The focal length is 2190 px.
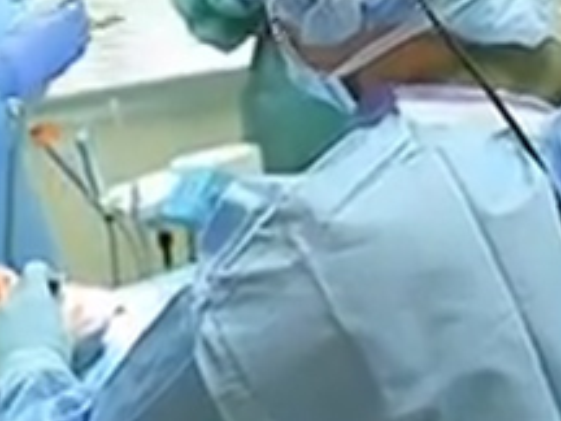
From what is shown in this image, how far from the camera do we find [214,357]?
1.41 metres

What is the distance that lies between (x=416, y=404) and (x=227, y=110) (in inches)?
75.6

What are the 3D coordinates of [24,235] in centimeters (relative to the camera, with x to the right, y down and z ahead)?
(-30, 3, 259)

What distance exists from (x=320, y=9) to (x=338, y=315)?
0.78 ft

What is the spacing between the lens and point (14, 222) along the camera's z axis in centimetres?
256

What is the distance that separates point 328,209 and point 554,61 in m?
0.26

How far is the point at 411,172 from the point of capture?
4.63ft

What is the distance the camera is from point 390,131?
4.74 feet

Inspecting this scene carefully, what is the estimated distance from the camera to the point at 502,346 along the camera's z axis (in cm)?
141

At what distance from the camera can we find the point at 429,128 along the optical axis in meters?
1.45

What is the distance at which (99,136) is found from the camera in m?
3.23

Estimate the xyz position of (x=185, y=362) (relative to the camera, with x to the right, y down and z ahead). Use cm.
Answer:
(-6, 10, 143)

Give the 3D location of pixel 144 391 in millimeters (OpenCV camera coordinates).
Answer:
(-90, 120, 1455)

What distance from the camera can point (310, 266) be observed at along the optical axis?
1.38 meters

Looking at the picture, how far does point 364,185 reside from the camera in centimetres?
140

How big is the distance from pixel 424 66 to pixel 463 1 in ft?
0.20

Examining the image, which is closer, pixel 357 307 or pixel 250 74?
pixel 357 307

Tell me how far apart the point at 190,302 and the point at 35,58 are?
103 cm

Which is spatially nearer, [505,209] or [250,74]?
[505,209]

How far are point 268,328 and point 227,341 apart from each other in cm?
3

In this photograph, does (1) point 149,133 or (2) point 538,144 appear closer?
(2) point 538,144
